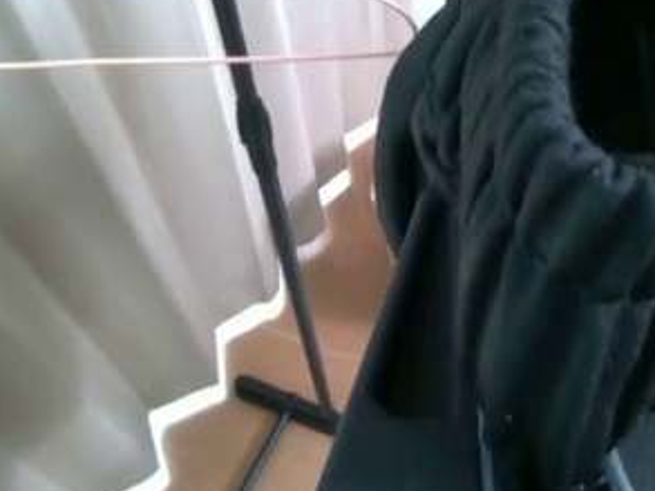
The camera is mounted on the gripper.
**Next, the distance between the spot at (x=135, y=289) and the spot at (x=276, y=414). Give it in cm.**
43.6 cm.

**Are the camera and the spot at (x=139, y=284) separated by more than 70 cm?**
Yes.

**The spot at (x=135, y=289) — depth, in cm?**
113.3 cm.

**Depth of the spot at (x=269, y=280) from the viewer, in cm?**
152.9 cm.

**What is the range offset of the spot at (x=211, y=465) behind the spot at (x=70, y=411), in cm?**
33.2 cm.

